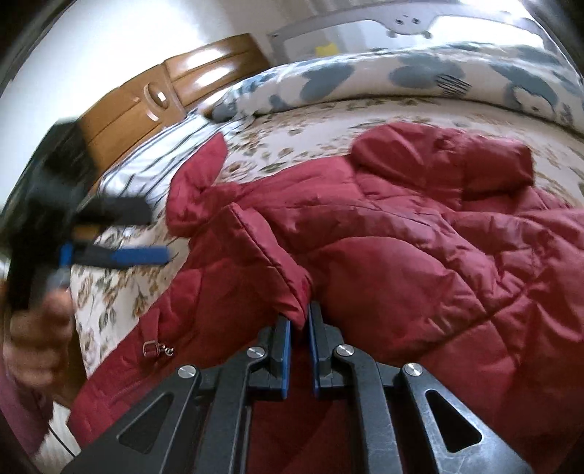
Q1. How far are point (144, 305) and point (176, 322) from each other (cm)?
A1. 17.0

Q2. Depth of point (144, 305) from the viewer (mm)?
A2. 300

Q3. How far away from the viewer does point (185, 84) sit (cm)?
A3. 87.0

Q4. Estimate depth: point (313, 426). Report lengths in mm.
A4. 104

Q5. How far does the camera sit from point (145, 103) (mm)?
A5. 747

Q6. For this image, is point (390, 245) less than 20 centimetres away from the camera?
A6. yes

